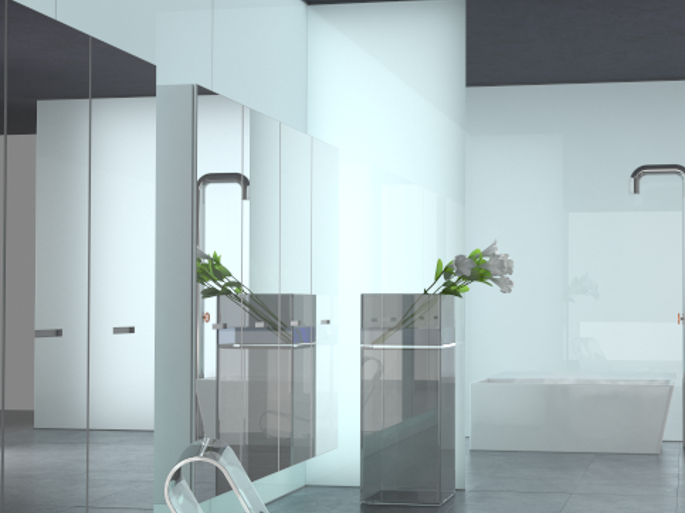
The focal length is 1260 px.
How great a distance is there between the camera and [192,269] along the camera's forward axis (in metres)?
6.71

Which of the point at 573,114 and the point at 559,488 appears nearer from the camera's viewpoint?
the point at 559,488

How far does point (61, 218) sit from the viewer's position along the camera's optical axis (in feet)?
17.4

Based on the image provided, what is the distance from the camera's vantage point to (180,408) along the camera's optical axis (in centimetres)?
669

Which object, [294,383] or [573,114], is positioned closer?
[294,383]

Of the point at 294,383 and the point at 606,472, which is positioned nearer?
the point at 294,383

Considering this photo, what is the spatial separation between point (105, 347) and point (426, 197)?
4.42 m

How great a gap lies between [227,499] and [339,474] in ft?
5.61

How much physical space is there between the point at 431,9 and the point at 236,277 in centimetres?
344

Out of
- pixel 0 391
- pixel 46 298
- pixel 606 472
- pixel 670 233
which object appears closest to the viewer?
pixel 0 391

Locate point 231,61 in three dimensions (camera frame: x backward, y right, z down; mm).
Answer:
(-8373, -718, -1278)

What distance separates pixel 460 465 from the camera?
9514 millimetres

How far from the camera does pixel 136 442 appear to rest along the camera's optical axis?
19.6 ft

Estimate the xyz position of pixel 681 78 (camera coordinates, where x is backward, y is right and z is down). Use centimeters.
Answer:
(-1290, 353, -186)

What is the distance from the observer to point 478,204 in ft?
44.1

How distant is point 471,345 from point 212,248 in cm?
688

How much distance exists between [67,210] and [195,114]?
1.53 metres

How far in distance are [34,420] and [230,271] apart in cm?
225

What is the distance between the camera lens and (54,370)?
524 cm

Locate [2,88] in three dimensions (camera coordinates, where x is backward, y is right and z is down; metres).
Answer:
(-4.88, -1.27, -0.63)

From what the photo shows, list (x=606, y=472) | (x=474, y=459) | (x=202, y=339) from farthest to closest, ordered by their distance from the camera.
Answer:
(x=474, y=459), (x=606, y=472), (x=202, y=339)

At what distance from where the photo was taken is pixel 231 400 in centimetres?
718

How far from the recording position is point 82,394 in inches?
215
